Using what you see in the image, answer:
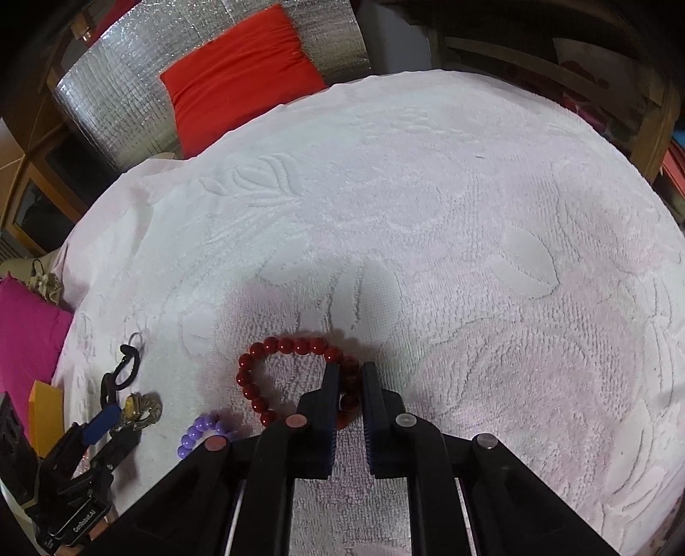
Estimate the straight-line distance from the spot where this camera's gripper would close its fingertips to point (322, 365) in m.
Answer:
0.01

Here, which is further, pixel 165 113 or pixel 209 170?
pixel 165 113

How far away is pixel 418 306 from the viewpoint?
0.432 ft

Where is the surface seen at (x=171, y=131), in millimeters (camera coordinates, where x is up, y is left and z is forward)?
(581, 598, 613)

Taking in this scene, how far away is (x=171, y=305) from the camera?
0.607ft

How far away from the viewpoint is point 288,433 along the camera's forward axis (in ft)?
0.23

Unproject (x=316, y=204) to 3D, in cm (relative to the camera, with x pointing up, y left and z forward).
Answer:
(7.2, 2.2, 18.6)

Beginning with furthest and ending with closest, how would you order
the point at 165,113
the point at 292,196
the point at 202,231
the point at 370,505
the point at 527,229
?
1. the point at 165,113
2. the point at 202,231
3. the point at 292,196
4. the point at 527,229
5. the point at 370,505

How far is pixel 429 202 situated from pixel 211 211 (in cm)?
21.3

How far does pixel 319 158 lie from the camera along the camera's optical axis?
8.73 inches

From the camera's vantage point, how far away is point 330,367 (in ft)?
0.38

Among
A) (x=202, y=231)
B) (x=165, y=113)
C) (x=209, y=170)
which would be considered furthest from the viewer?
(x=165, y=113)

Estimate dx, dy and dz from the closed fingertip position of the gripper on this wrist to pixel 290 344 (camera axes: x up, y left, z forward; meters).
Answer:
(0.013, 0.031, 0.008)

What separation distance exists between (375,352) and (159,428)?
0.17 m

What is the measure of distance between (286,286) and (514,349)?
5.20 inches

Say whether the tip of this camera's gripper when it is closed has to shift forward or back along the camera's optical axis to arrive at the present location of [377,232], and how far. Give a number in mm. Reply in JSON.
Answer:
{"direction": "forward", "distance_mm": 30}

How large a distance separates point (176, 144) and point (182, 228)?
748 millimetres

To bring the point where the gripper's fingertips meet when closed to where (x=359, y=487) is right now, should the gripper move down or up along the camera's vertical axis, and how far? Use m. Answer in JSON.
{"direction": "down", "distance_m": 0.049}

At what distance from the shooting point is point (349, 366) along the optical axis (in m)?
0.12

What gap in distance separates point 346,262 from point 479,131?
7.45 inches

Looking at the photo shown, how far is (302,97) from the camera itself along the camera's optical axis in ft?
1.49

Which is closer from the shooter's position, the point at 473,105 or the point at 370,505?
the point at 370,505

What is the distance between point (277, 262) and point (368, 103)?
0.27 meters

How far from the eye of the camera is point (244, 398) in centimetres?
13.3

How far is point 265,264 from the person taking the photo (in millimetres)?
170

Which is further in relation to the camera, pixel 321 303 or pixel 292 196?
pixel 292 196

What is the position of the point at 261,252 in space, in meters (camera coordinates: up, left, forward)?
(0.034, 0.059, 0.176)
